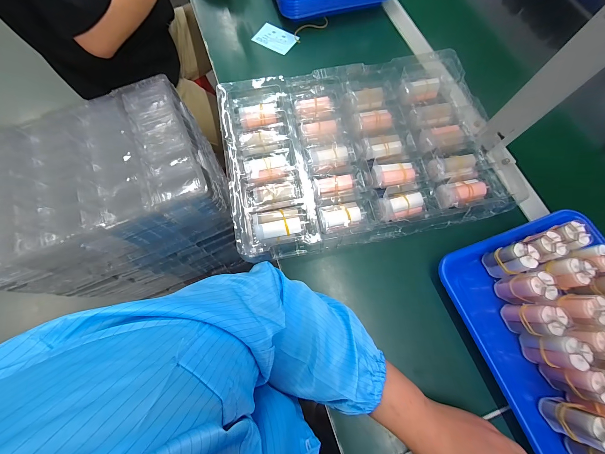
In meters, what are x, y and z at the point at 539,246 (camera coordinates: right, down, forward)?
(0.302, 0.025, 0.324)

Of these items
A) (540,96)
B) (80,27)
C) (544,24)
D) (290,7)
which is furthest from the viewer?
(544,24)

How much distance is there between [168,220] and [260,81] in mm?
293

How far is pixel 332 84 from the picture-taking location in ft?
1.394

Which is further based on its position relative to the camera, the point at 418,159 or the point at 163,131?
the point at 163,131

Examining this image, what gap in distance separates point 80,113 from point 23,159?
13.3 cm

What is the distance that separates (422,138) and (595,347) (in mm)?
335

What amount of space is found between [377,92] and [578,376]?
471mm

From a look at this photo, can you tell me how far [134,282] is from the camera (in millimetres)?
652

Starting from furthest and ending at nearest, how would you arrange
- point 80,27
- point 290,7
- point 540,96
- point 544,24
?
1. point 544,24
2. point 290,7
3. point 80,27
4. point 540,96

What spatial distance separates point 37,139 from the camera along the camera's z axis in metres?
0.499

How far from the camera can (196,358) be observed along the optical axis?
0.513ft

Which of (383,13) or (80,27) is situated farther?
(383,13)

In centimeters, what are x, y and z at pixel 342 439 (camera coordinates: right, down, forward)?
(5.0, 26.3, 31.5)

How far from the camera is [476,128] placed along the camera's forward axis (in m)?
0.445

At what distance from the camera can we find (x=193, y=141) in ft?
1.591

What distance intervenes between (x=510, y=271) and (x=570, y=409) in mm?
161

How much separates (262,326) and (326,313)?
105 mm

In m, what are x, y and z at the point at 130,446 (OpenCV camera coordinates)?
(-0.069, 0.088, 0.102)

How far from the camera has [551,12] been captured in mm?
626

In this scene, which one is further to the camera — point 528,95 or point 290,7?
point 290,7

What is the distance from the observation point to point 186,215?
47.8 centimetres

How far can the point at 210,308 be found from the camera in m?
0.201
